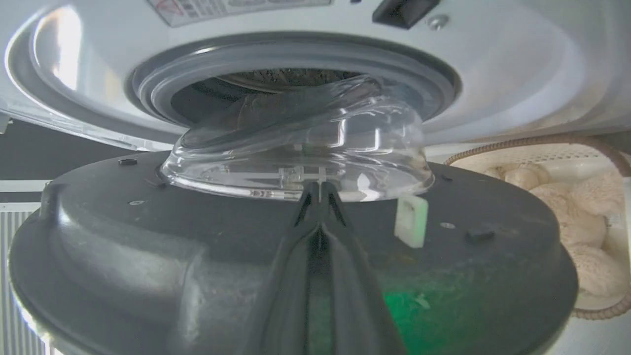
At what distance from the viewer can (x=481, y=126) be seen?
289 mm

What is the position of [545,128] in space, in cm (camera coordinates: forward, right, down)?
(28.0, 28.4, -5.6)

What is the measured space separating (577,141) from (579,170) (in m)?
0.129

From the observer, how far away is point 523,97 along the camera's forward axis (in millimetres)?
195

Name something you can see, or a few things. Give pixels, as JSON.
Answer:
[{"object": "washing machine door", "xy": [148, 237]}]

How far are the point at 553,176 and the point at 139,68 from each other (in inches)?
22.99

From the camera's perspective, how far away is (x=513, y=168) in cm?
44.4

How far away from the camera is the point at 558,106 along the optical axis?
0.670 ft

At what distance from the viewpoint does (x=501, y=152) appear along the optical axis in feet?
1.314

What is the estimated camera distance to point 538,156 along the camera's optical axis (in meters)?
0.392

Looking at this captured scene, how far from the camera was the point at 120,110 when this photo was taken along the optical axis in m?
0.264

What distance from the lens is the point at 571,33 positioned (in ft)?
0.359

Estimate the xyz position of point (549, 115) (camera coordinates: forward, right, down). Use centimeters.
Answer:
(22.7, 23.5, -5.9)

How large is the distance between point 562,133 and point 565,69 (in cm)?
22.9
